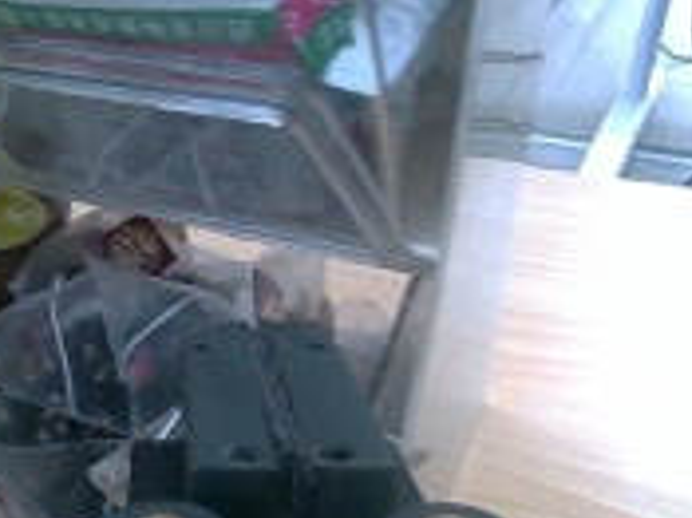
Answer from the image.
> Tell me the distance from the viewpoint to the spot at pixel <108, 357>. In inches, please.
10 inches, roughly.
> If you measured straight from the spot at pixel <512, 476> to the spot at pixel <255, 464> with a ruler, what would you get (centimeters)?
Around 24 centimeters.
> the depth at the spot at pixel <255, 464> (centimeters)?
8 centimeters from the camera.
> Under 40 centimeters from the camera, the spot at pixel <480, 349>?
Yes.
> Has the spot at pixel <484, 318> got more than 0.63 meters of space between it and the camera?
No.
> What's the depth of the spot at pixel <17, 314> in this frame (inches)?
The spot at pixel <17, 314> sits about 10 inches away.
